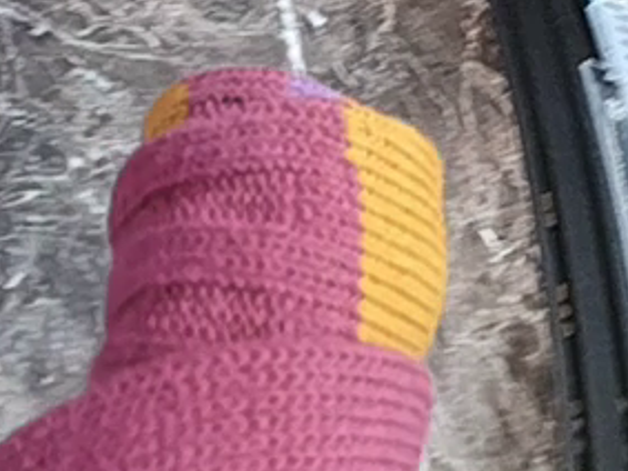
From where this photo was taken, how far away is the rolled striped sock at (260, 421)?
A: 6.2 cm
B: 12.6 cm
A
Work out how far the rolled striped sock at (260, 421) is from the spot at (356, 436).
0.9 cm
Please determine how far apart the spot at (566, 109) and the spot at (36, 132) are.
A: 26.2 cm
B: 40.3 cm
A
How long would a straight line from the spot at (478, 429) to the spot at (358, 321) be?
A: 39.5 cm
B: 22.6 cm
C: 68.9 cm
D: 13.0 cm
B
